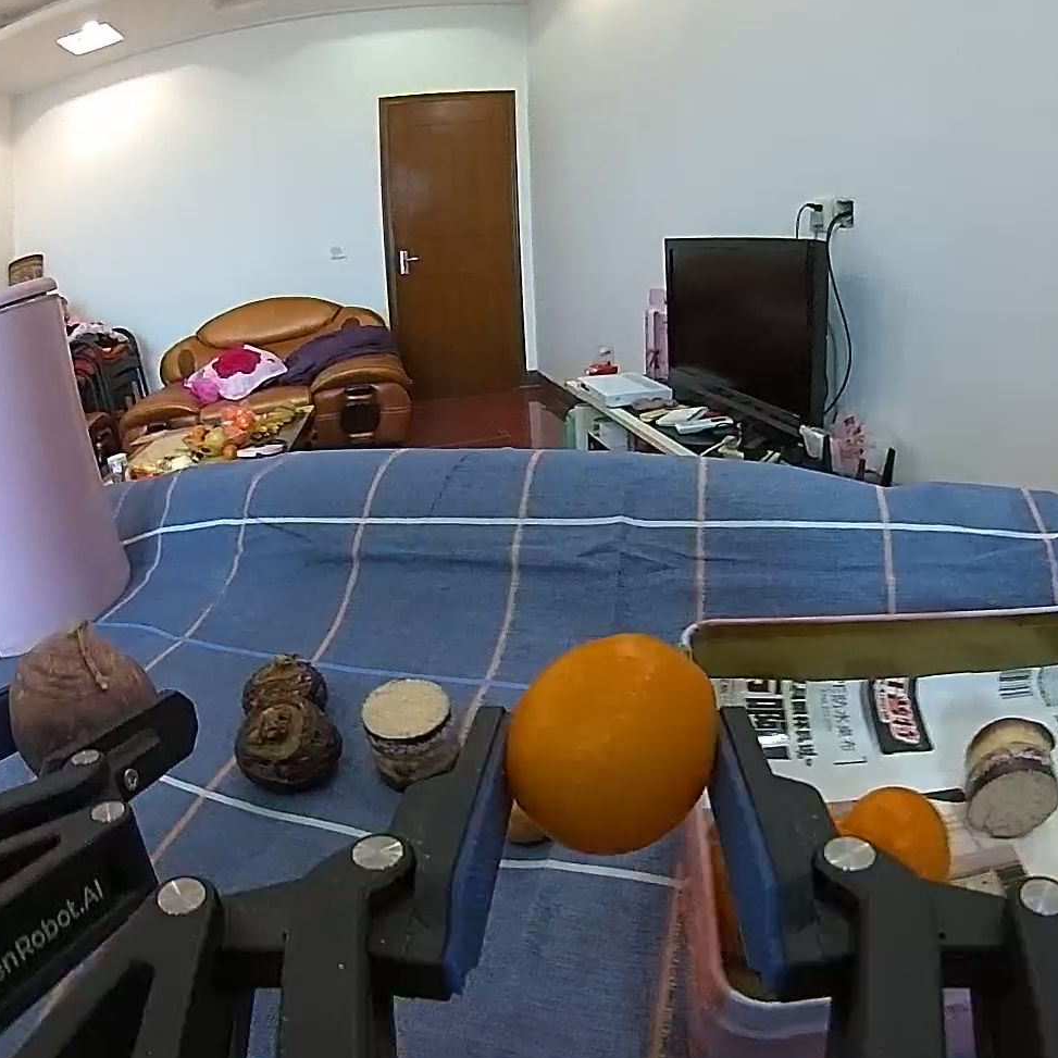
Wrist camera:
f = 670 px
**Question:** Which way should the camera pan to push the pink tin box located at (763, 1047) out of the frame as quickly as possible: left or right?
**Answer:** left

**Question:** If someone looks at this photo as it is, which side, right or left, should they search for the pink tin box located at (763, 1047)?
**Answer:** right

